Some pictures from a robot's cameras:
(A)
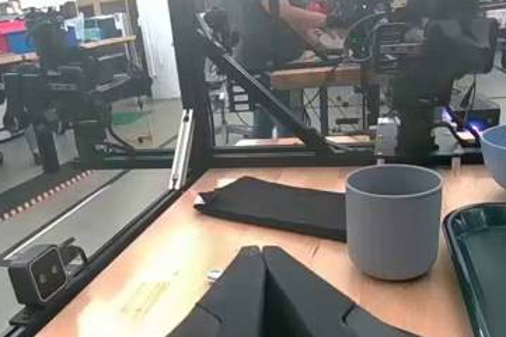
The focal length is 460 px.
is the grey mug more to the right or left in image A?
Right
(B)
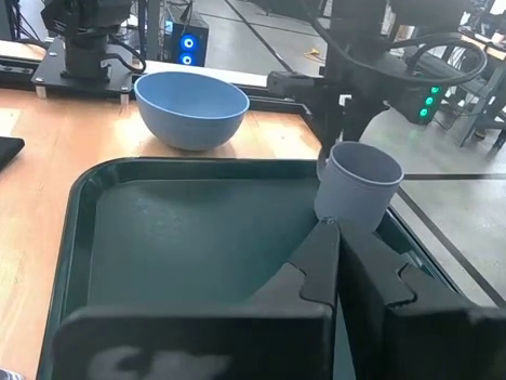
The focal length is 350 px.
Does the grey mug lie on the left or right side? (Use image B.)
Right
